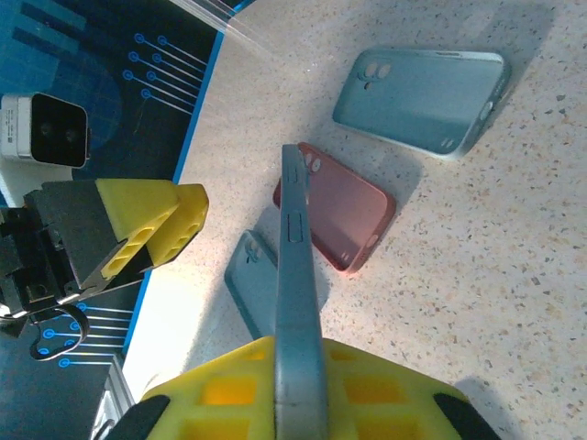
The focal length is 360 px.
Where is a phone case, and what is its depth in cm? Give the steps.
Location: (426, 101)
Endpoints: (405, 145), (434, 50)
Apparent size = sqrt((434 - 405)^2 + (145 - 50)^2) = 99 px
Real size ≈ 7.6 cm
Depth = focal length * real size / apparent size = 360 * 7.6 / 99 = 27.6 cm
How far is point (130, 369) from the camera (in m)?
0.637
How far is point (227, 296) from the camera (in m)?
0.434
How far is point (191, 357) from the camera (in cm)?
46.8
